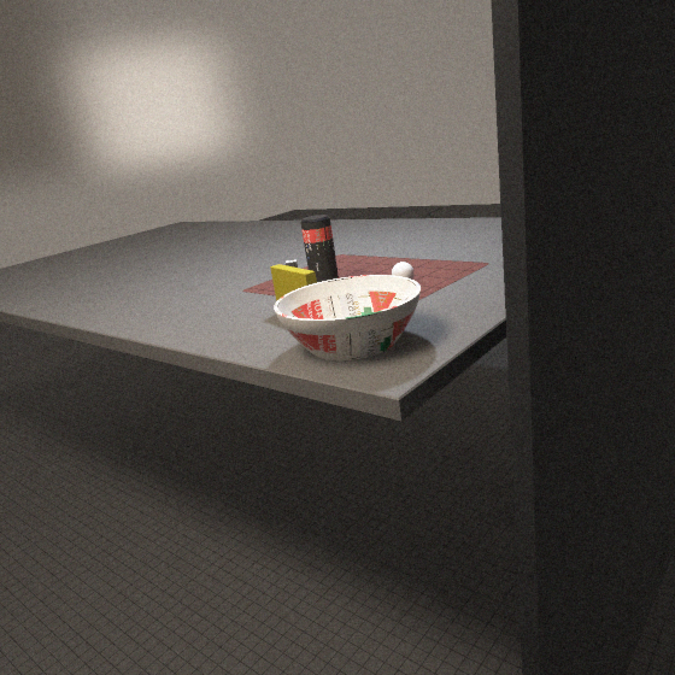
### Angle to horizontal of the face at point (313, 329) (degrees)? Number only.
70

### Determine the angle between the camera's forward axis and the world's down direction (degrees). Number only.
70

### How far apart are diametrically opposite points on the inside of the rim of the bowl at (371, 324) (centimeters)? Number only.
18.7

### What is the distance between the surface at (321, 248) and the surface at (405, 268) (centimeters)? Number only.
15.3

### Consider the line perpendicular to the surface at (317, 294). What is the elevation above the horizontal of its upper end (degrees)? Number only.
21

